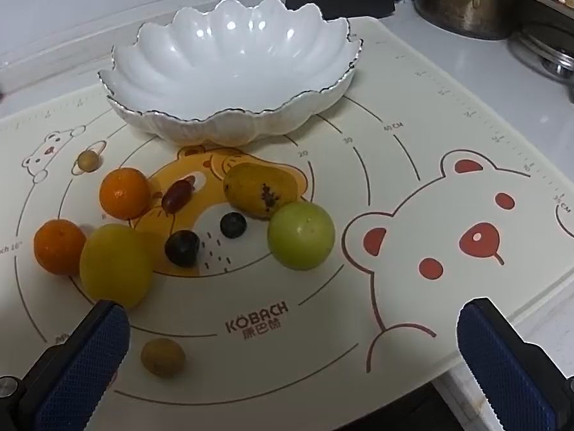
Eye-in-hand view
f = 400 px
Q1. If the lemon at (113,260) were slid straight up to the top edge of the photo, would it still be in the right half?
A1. no

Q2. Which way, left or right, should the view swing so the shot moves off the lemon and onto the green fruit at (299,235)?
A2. right

